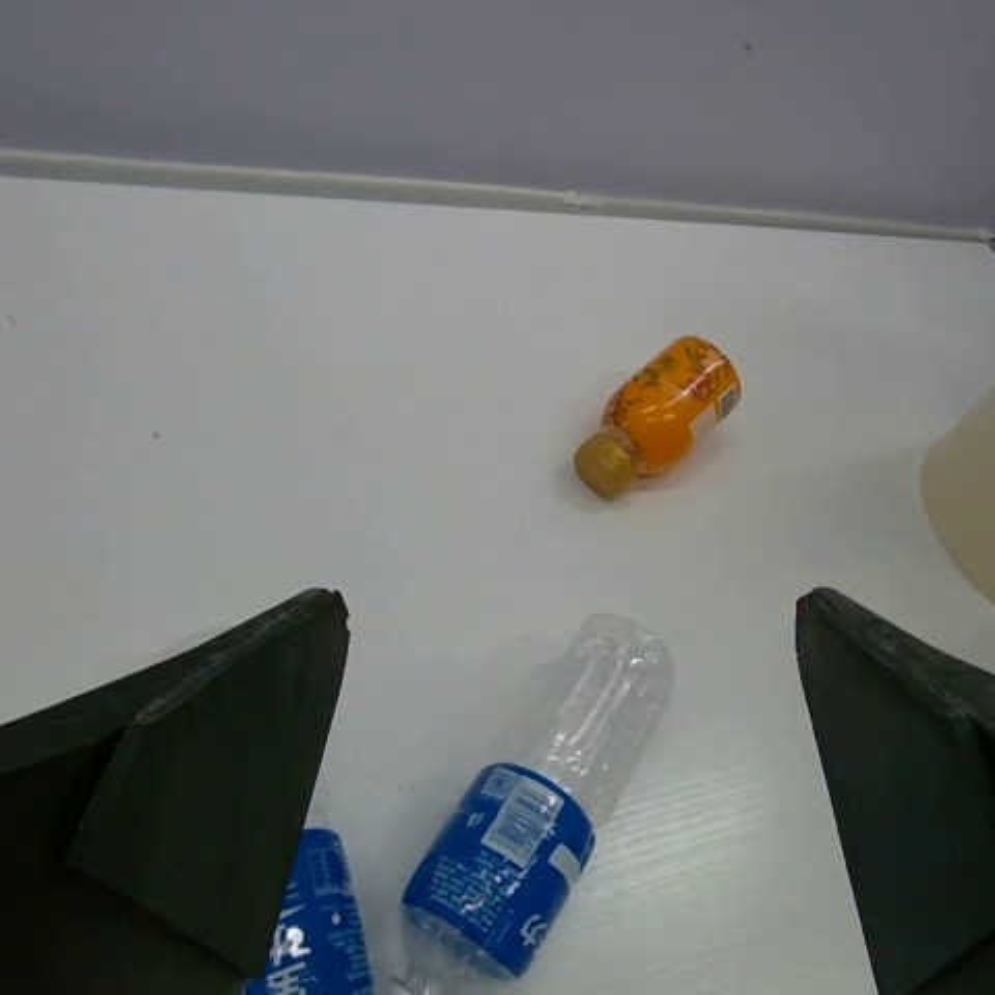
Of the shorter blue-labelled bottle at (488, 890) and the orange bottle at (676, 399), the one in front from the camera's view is the shorter blue-labelled bottle.
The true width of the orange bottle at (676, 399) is 2.3 in.
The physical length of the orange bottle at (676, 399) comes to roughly 4.8 in.
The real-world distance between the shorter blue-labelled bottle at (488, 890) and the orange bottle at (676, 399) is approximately 12.0 in.
